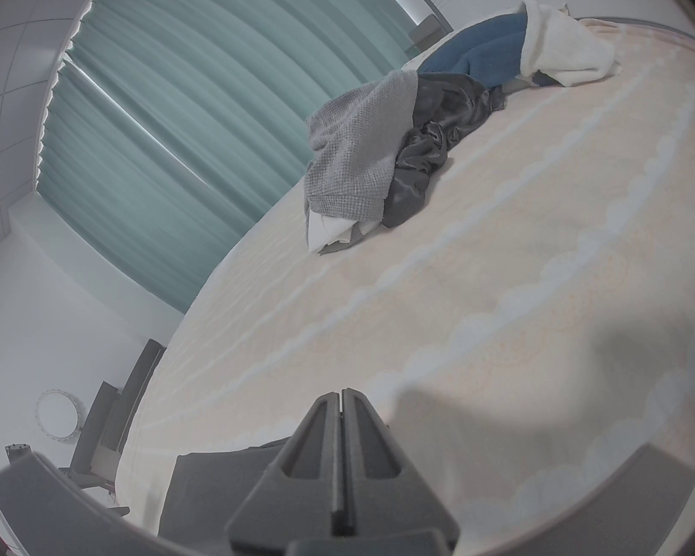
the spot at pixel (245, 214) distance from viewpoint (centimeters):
155
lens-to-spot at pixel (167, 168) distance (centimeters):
123
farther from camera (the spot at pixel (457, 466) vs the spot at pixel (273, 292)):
spot at pixel (273, 292)
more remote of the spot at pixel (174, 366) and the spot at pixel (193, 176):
spot at pixel (193, 176)
